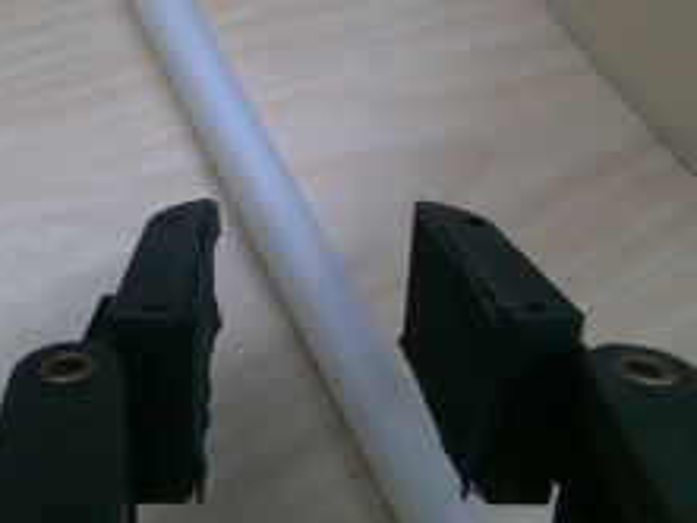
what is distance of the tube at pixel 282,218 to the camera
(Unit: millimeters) 129 millimeters.
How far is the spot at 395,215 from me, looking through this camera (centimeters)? 14.0 centimeters.
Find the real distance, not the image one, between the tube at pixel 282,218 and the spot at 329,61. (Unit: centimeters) 4.5 centimeters.
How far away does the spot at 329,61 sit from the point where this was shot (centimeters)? 15.3 centimeters.
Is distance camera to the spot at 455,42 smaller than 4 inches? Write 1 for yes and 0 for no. 0
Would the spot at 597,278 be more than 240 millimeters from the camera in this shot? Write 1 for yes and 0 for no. 0
